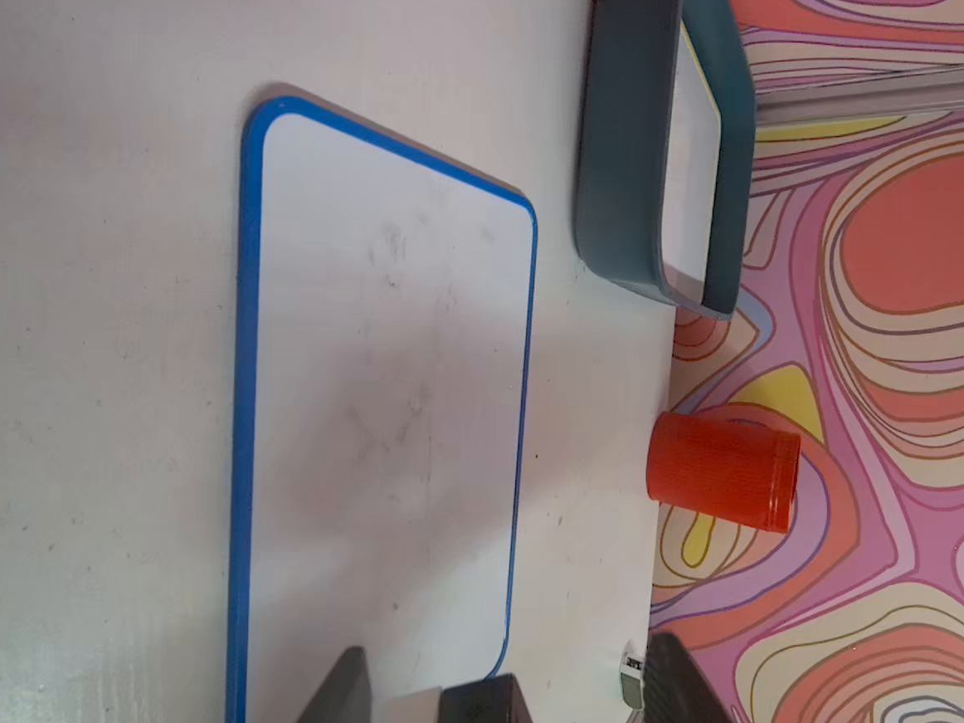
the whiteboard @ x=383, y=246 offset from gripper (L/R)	4.9 cm to the left
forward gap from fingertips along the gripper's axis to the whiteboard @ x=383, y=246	19.1 cm
